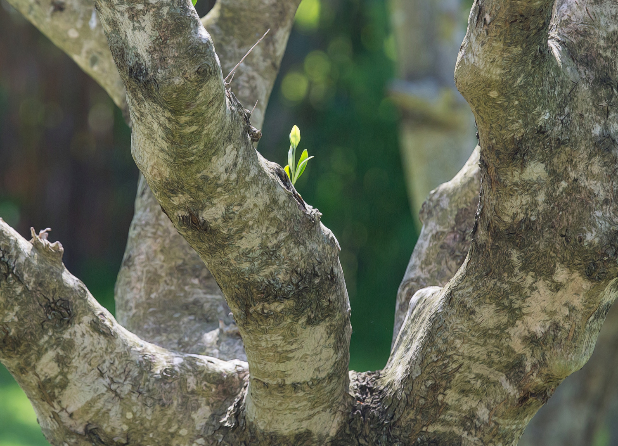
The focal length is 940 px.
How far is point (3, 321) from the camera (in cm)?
68.3
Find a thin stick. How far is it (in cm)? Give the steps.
Position in the image: (246, 55)
Edges: (223, 81), (269, 28)
Apparent size = sqrt((269 - 223)^2 + (81 - 28)^2) = 70 px
Physical size ≈ 5.0 cm
Depth = focal length * physical size / apparent size = 940 * 5.0 / 70 = 67.1 cm
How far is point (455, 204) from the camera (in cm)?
90.8
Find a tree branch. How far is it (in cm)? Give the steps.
Position in the image: (441, 237)
Edges: (392, 342), (477, 146)
Apparent size = sqrt((477 - 392)^2 + (342 - 146)^2) = 214 px
Physical size ≈ 20.9 cm
Depth = focal length * physical size / apparent size = 940 * 20.9 / 214 = 91.8 cm
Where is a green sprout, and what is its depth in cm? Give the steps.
Position in the image: (292, 156)
Edges: (294, 183), (296, 125)
Apparent size = sqrt((296 - 294)^2 + (183 - 125)^2) = 58 px
Physical size ≈ 4.5 cm
Depth = focal length * physical size / apparent size = 940 * 4.5 / 58 = 72.9 cm
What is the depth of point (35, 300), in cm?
69.6
